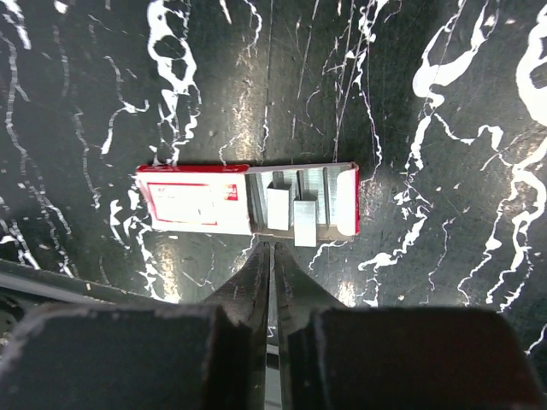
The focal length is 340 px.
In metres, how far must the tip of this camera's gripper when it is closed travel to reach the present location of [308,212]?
0.041

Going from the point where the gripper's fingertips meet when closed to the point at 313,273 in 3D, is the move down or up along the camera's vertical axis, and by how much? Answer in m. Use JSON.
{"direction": "down", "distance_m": 0.022}

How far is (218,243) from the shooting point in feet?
0.722

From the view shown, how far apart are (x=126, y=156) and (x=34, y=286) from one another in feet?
0.619

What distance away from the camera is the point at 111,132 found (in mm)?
200

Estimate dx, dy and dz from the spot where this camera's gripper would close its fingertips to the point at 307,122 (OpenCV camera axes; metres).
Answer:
(0.017, -0.063, 0.020)

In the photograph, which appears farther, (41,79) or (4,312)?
(4,312)

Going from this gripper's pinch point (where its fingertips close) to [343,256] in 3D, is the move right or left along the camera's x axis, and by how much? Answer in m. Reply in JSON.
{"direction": "right", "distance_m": 0.042}

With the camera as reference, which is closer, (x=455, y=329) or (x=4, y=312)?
(x=455, y=329)

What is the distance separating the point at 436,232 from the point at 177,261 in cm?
16.9

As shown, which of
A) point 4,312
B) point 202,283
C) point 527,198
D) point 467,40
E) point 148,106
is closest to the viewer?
point 467,40

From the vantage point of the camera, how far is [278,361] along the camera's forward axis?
0.228 ft

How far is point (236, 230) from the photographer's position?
196mm

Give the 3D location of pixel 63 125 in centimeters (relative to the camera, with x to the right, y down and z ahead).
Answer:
(-13.3, -5.2, 20.6)

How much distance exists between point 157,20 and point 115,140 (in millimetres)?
75

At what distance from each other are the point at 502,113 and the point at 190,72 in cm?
14.9

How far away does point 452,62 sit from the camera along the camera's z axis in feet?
0.465

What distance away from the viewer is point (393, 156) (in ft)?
0.545

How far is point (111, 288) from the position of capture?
0.270 m

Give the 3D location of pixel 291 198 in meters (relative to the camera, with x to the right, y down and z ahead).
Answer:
(0.008, -0.005, 0.184)

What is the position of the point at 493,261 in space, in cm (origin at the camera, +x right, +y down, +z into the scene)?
(11.7, 2.9, 17.9)

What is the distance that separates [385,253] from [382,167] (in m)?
0.052

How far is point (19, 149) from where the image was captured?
0.738 ft

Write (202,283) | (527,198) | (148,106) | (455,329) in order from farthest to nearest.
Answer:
(202,283) > (148,106) > (527,198) > (455,329)

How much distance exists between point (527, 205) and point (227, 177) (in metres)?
0.151

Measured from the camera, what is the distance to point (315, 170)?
174 mm

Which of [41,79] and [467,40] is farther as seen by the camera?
[41,79]
